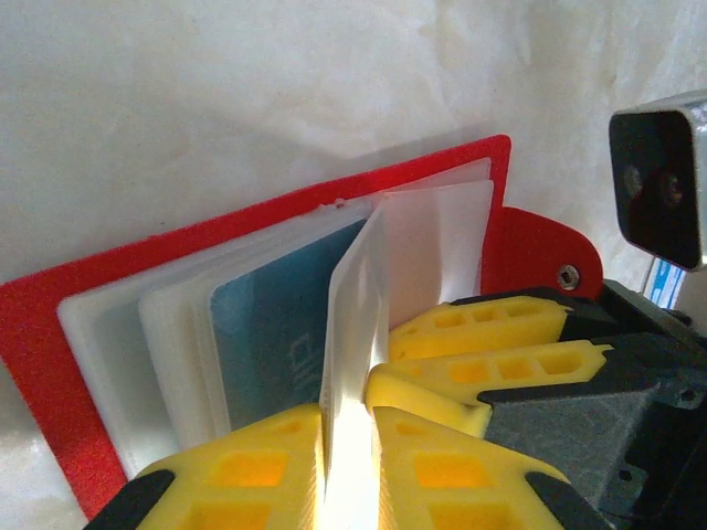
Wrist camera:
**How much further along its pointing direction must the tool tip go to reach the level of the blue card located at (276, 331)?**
1.7 cm.

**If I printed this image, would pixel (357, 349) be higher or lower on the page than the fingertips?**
Higher.

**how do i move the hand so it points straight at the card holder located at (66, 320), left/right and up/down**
Left: 5.5 cm, up: 2.6 cm.

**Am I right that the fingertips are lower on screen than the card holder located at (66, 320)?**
Yes.

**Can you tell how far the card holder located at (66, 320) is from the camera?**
8.3 cm.

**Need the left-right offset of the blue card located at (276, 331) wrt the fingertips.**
Left: 1.7 cm.

